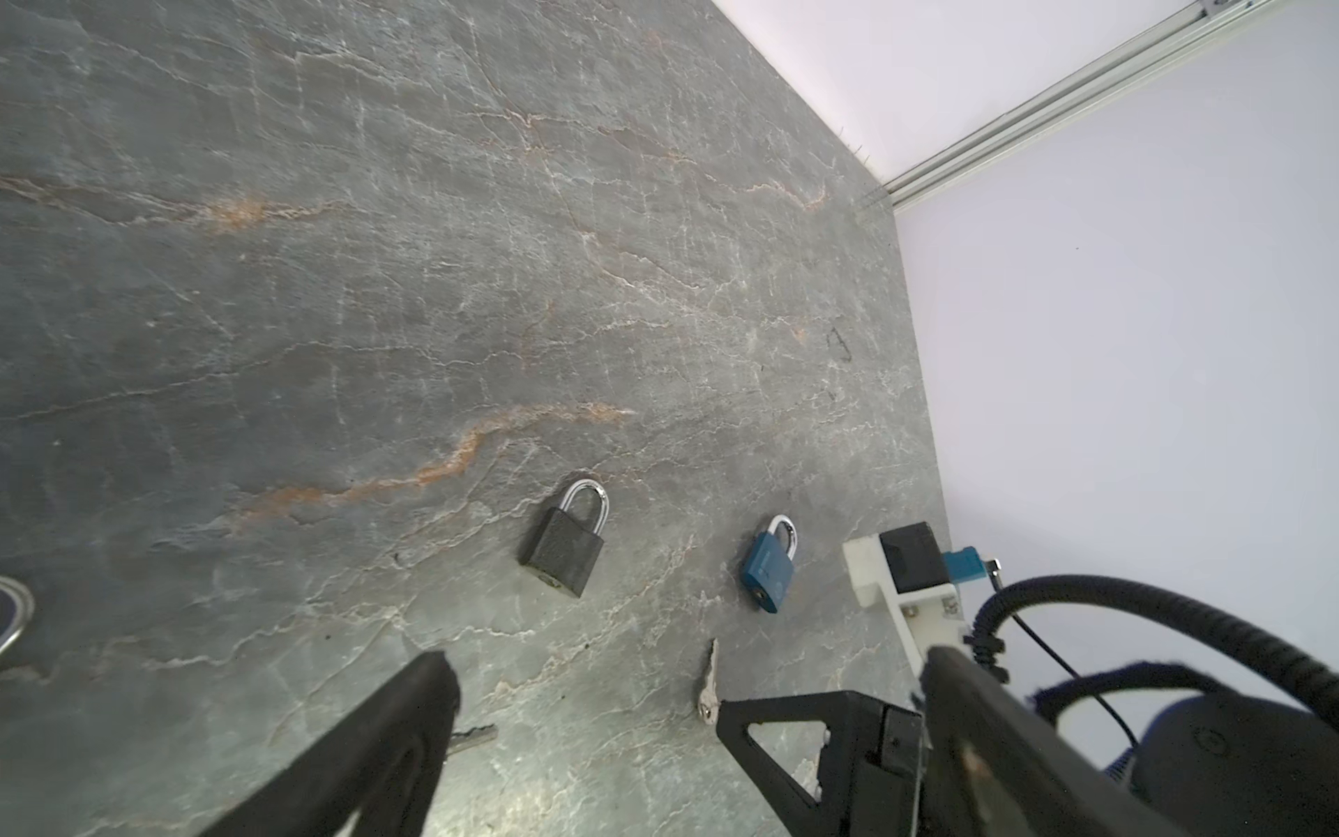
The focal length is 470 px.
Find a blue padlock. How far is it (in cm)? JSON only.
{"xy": [769, 568], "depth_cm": 31.5}
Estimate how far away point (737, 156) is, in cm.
42.7
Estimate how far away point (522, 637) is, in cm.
21.0
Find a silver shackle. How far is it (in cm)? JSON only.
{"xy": [583, 483], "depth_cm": 24.0}
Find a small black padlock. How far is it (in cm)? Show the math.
Location: (560, 559)
Opposite edges: (548, 583), (599, 484)
Span in pixels = sqrt((599 - 548)^2 + (583 - 484)^2) = 111 px
Real span: about 5.6 cm
Distance from the camera = focal length * real span / span in pixels = 470 * 5.6 / 111 = 23.7 cm
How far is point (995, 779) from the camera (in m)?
0.07
